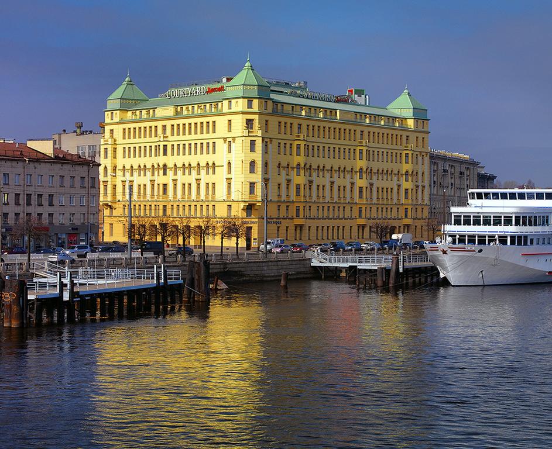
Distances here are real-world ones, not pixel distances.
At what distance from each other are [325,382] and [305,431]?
9.26 metres

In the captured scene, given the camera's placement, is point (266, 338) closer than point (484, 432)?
No

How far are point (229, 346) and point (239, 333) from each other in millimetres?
5458

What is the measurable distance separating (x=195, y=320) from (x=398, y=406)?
29.4m

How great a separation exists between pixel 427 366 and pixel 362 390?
7.86m

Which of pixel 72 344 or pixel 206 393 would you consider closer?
pixel 206 393

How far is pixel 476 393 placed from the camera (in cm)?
5316

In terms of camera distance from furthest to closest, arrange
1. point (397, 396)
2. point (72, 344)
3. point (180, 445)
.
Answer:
point (72, 344) > point (397, 396) > point (180, 445)

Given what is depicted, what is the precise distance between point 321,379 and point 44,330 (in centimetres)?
2219

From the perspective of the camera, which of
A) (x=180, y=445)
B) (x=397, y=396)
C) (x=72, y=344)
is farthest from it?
(x=72, y=344)

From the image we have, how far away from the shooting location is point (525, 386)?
180ft

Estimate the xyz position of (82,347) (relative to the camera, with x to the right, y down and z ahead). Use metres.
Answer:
(-11.23, 7.14, 64.06)

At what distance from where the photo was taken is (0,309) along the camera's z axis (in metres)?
71.9

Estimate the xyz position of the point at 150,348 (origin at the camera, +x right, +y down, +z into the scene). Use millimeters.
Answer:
(-7373, 7253, 64750)

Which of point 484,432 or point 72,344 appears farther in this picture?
point 72,344

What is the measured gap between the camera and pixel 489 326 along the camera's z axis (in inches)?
3002

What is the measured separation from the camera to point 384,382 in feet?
182

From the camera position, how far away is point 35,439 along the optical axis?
4462 cm

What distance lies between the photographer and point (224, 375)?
187 ft

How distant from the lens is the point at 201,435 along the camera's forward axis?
45.5 m

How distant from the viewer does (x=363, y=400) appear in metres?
51.5

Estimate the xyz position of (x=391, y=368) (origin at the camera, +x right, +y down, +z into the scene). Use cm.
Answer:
(620, 772, 5941)

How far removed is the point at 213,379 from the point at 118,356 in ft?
26.0
